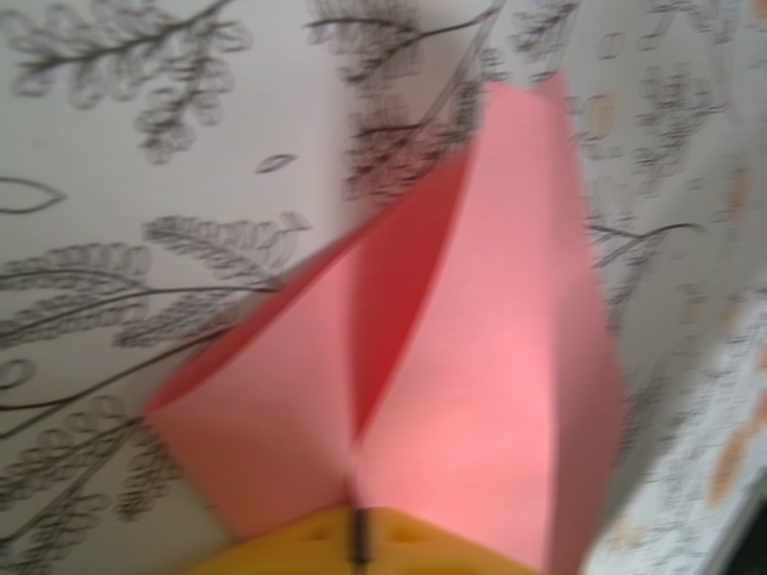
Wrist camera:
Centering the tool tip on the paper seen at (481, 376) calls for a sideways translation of twenty-one millimetres right.
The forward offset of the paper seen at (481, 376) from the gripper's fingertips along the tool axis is ten millimetres.
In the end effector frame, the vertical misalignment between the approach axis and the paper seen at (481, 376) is twenty-six millimetres up.
